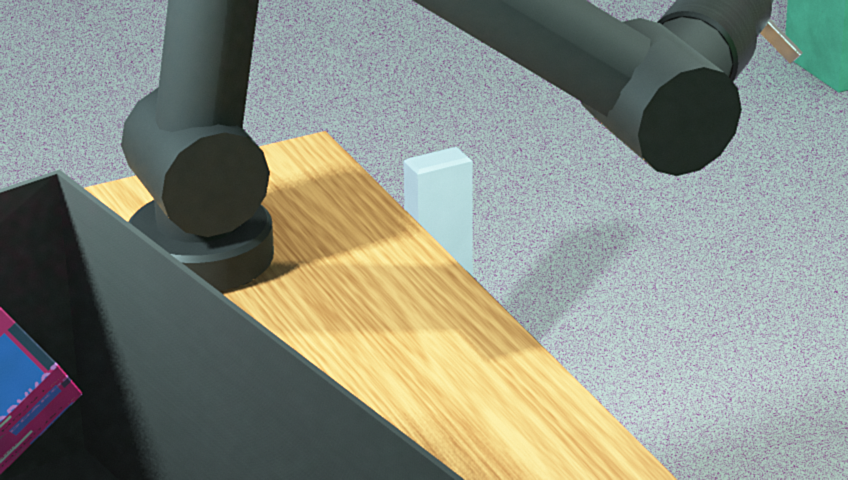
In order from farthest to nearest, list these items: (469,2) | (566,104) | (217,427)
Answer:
(566,104) → (469,2) → (217,427)

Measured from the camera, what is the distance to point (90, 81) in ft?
12.398

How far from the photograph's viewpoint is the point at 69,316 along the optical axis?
5.420 feet

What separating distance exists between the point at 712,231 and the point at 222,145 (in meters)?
1.609

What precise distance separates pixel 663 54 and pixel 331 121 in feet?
6.184

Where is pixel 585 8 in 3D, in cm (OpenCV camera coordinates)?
(11.8, -16.9, 179.6)

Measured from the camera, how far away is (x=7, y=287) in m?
1.611

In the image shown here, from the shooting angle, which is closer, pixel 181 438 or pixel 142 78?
pixel 181 438

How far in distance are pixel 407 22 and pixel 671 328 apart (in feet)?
3.264

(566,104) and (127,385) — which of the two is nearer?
(127,385)

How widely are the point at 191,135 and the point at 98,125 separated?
72.60 inches

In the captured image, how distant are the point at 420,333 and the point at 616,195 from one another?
1.635 m

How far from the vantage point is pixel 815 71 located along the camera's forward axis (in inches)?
147.57

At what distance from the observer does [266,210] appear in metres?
1.936

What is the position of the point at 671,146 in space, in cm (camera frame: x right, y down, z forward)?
(18.1, -6.8, 179.5)

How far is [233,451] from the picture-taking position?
1510 mm

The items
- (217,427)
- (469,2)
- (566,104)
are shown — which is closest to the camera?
(217,427)

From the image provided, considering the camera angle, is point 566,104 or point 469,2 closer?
point 469,2

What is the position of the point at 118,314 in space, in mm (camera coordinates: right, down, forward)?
(-197, 48, 1588)

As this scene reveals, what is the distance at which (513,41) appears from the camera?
179.0 cm

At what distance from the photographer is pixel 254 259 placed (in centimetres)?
189.4

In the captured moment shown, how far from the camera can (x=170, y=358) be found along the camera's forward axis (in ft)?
5.064

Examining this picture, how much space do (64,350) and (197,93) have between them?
26.1 centimetres
